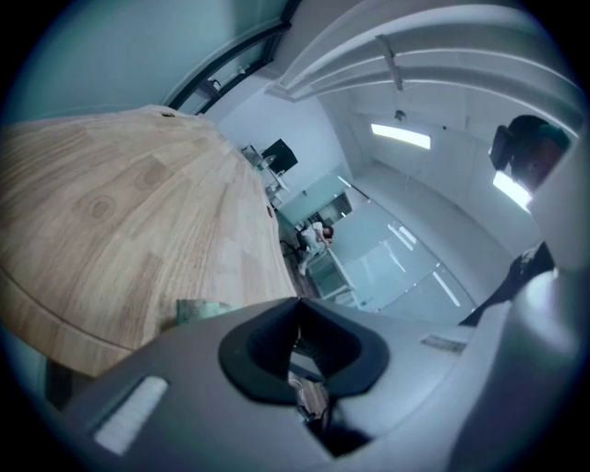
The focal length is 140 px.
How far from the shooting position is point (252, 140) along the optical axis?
8.830 feet

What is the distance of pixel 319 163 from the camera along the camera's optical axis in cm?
360.8

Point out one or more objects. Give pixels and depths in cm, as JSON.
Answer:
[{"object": "pack", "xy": [198, 310], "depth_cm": 12.2}]

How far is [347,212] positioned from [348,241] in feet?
3.70

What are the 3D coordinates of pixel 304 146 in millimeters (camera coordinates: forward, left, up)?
(3174, -236, 2302)

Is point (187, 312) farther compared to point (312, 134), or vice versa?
point (312, 134)

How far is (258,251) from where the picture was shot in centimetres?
42.0

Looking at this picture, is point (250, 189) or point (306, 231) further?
point (306, 231)

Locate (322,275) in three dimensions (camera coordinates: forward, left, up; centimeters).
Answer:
(317.3, -64.8, -93.7)

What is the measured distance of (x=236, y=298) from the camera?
24.1cm

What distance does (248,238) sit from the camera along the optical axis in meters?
0.41

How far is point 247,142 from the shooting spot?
2.68 m

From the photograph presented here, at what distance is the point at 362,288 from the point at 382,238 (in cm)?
126.7

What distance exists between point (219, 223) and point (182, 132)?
1.488ft

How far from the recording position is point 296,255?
9.888ft

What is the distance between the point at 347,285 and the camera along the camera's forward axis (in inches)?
85.91

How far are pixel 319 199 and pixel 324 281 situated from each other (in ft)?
8.39

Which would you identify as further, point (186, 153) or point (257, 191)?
point (257, 191)
